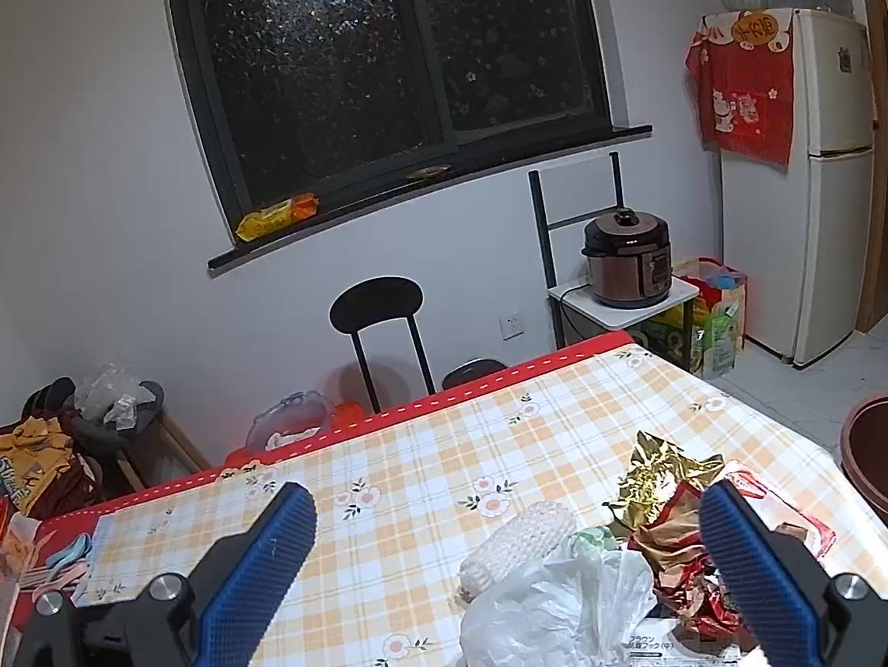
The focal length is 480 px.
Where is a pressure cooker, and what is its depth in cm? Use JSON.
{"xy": [626, 257], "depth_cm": 137.4}
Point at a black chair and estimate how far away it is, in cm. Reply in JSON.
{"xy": [376, 304], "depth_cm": 118.8}
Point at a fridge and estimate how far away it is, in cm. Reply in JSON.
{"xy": [812, 167], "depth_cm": 127.6}
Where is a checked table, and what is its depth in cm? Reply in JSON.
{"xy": [431, 455], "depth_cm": 65.6}
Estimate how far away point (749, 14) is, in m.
1.178
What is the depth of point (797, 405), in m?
1.549
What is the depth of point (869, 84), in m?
1.201
